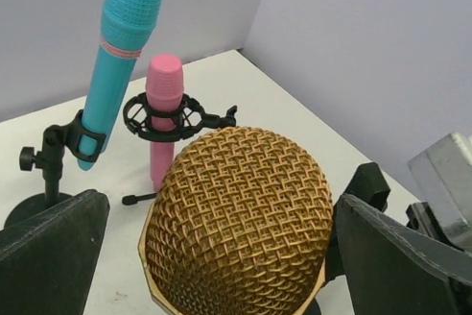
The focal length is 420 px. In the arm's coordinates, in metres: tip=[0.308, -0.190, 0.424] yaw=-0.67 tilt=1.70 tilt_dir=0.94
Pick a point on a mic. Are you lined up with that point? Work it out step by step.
Mic: pixel (132, 0)
Spot straight below the gripper: (219, 201)
Gap right in the image ≈ -0.066 m
Gap up in the image ≈ 0.214 m
Image right, in the arm's axes = (cos(yaw), sin(yaw)) = (cos(-0.67), sin(-0.67)) = (0.784, -0.621)
Image up, in the arm's axes = (-sin(yaw), cos(yaw)) = (0.621, 0.784)
Move = gap right × image right + gap up × image up = -0.066 × (0.784, -0.621) + 0.214 × (0.621, 0.784) = (0.081, 0.209) m
Target = tip + move = (0.308, -0.190) + (0.081, 0.209) = (0.389, 0.019) m
Length of the move = √(0.081² + 0.209²) = 0.224 m
Lined up (within 0.02 m)? 0.224 ≥ 0.02, so no
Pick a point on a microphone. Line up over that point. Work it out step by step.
Microphone: pixel (163, 79)
Spot straight below the gripper: (219, 201)
Gap right in the image ≈ -0.031 m
Gap up in the image ≈ 0.301 m
Image right, in the arm's axes = (cos(yaw), sin(yaw)) = (cos(-0.67), sin(-0.67)) = (0.784, -0.621)
Image up, in the arm's axes = (-sin(yaw), cos(yaw)) = (0.621, 0.784)
Move = gap right × image right + gap up × image up = -0.031 × (0.784, -0.621) + 0.301 × (0.621, 0.784) = (0.163, 0.255) m
Target = tip + move = (0.308, -0.190) + (0.163, 0.255) = (0.471, 0.065) m
Length of the move = √(0.163² + 0.255²) = 0.303 m
Lined up before the move (within 0.02 m)? 0.303 ≥ 0.02, so no
